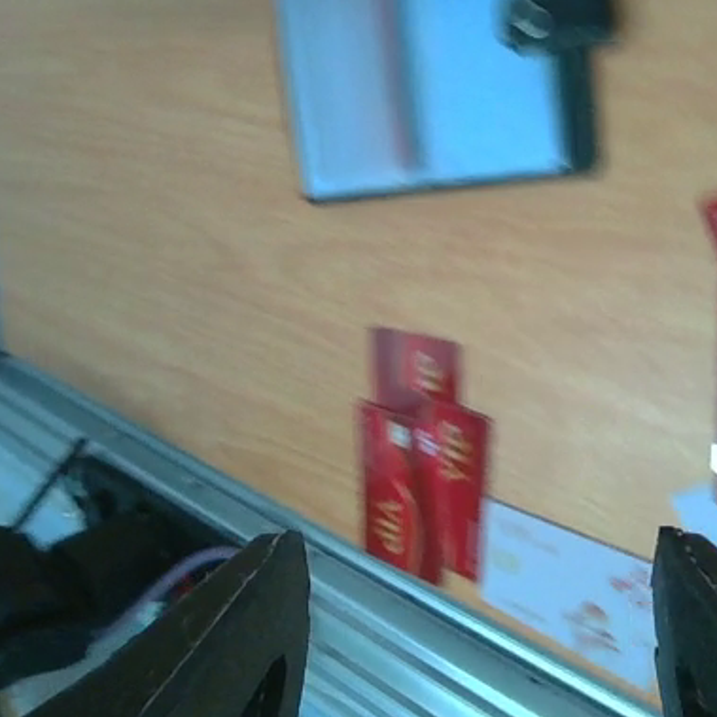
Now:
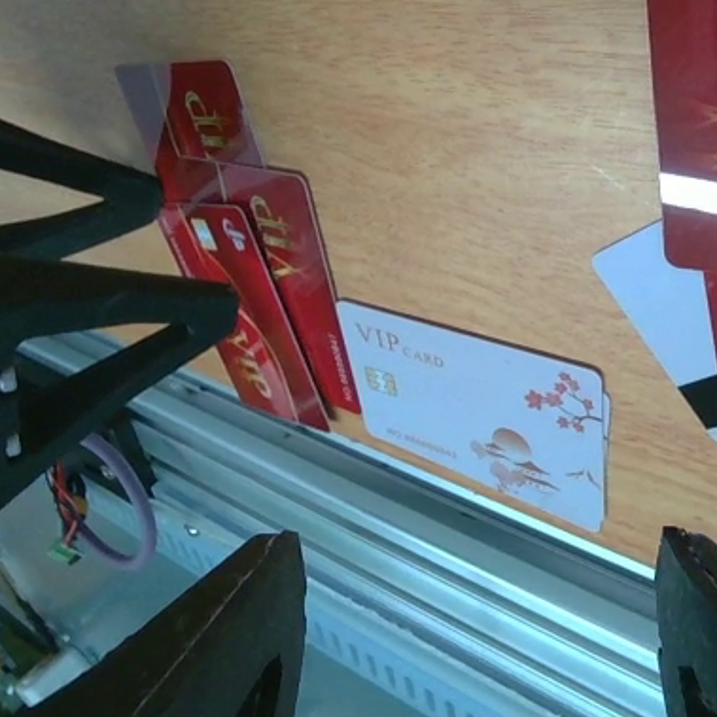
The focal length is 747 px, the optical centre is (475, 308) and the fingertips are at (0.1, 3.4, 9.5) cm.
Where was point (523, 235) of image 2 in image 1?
[629, 477]
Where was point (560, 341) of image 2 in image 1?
[641, 546]
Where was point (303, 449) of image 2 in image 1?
[412, 608]
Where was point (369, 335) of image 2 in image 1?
[507, 528]
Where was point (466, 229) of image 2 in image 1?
[593, 469]
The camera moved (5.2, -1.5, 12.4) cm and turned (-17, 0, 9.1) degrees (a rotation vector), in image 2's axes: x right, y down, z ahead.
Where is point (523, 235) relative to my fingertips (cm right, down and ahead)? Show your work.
Same point in image 1: (629, 477)
Lens distortion: small
With the camera's turn undone = (629, 477) rotated by (17, 0, -9.1) degrees = (633, 227)
Shift in x = 633 − 523 = 110 px
Pixels from centre = 633 − 475 = 158 px
Depth = (focal length × move right − pixels from centre × move ahead) ÷ shift = (747 × 5.2 − 158 × 12.4) ÷ 110 = (3884.4 − 1959.2) ÷ 110 = 1925.2 ÷ 110 = 17.5 cm
Right of the camera = (x − centre x) × depth ÷ focal length = (523 − 475) × 17.5 ÷ 747 = 1.1 cm
Down from the camera = (y − centre y) × depth ÷ focal length = (235 − 308) × 17.5 ÷ 747 = -1.7 cm
Offset = (right, down, depth) − fingertips = (1.1, -1.7, 17.5) − (0.1, 3.4, 9.5) = (1.0, -5.1, 8.0) cm
Is that point where the fingertips would close? no
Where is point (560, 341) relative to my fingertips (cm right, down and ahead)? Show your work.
Same point in image 1: (641, 546)
Lens distortion: small
With the camera's turn undone = (641, 546) rotated by (17, 0, -9.1) degrees = (651, 290)
Shift in x = 651 − 560 = 91 px
Pixels from centre = 651 − 475 = 176 px
Depth = (focal length × move right − pixels from centre × move ahead) ÷ shift = (747 × 5.2 − 176 × 12.4) ÷ 91 = (3884.4 − 2182.4) ÷ 91 = 1702 ÷ 91 = 18.7 cm
Right of the camera = (x − centre x) × depth ÷ focal length = (560 − 475) × 18.7 ÷ 747 = 2.1 cm
Down from the camera = (y − centre y) × depth ÷ focal length = (341 − 308) × 18.7 ÷ 747 = 0.8 cm
Offset = (right, down, depth) − fingertips = (2.1, 0.8, 18.7) − (0.1, 3.4, 9.5) = (2.0, -2.6, 9.2) cm
Is that point where the fingertips would close? no
